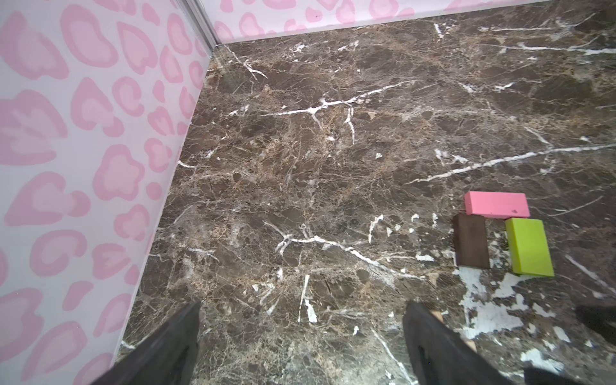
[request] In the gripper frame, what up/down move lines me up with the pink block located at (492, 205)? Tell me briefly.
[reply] It's 4.8 cm down in the gripper's frame.
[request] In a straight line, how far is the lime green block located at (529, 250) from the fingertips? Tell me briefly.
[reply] About 30.2 cm.
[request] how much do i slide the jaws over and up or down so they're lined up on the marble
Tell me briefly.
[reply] 7.9 cm to the right and 0.8 cm up, roughly.
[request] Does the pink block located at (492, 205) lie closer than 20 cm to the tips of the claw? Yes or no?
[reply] No
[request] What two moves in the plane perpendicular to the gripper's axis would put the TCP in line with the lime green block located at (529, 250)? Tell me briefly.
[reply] It's 26.2 cm to the right and 8.0 cm down.
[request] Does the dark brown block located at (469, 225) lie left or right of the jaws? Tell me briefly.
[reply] Confirmed: right.
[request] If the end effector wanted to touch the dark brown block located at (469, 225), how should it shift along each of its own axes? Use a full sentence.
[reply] Move the gripper 20.9 cm to the right, 6.8 cm down and 15.8 cm forward.
